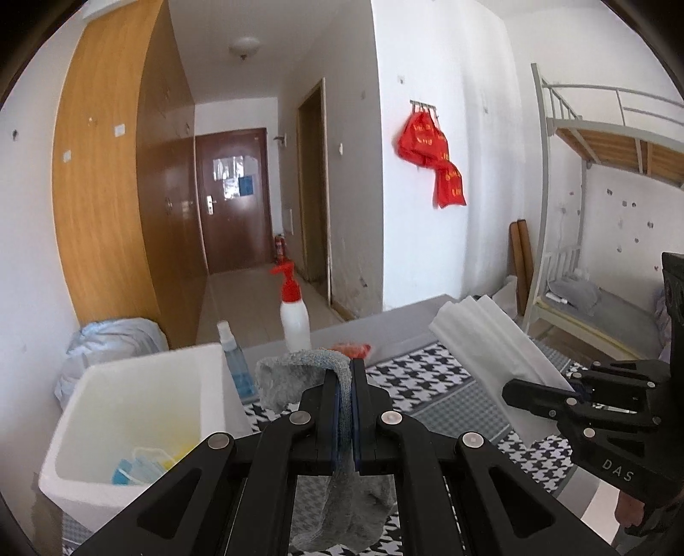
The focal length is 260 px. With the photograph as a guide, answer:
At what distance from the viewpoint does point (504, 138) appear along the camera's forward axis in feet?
5.17

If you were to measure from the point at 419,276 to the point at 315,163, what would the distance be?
171.6 cm

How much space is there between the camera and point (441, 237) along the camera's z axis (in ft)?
5.31

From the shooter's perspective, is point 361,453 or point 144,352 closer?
point 361,453

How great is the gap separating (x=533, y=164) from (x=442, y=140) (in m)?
1.32

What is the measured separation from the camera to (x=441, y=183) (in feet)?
4.63

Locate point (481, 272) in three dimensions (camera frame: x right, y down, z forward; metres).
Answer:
(1.113, -0.206, 1.930)

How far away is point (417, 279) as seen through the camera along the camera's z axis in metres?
1.65

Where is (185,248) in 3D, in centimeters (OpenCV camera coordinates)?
(-144.1, -44.4, 205.1)

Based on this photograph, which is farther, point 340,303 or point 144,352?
point 340,303

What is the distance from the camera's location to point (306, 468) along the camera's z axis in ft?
0.22

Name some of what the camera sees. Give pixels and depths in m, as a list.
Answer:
- grey knitted cloth (295, 372): 0.121 m
- white foam box (141, 394): 0.202 m

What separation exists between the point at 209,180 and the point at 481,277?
11.464 feet

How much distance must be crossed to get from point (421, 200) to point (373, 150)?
414 millimetres

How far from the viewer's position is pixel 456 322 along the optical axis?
0.16 metres

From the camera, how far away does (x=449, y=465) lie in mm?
62

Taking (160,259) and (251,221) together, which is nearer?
(160,259)

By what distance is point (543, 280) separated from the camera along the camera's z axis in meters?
1.27
